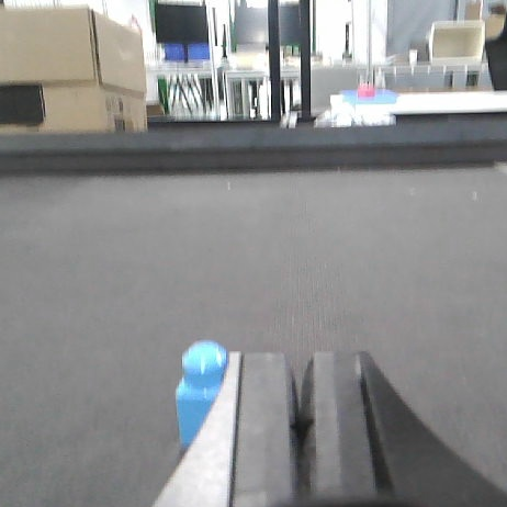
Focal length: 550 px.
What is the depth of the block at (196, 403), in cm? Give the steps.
Actual size: about 6.2 cm
Edge pixels: (189, 443), (208, 341)
Size in pixels = sqrt((208 - 189)^2 + (443 - 341)^2) = 104 px
Depth = focal length * actual size / size in pixels = 550 * 6.2 / 104 = 32.8 cm
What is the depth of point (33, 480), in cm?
31.5
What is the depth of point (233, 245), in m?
0.663
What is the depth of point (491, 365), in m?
0.407
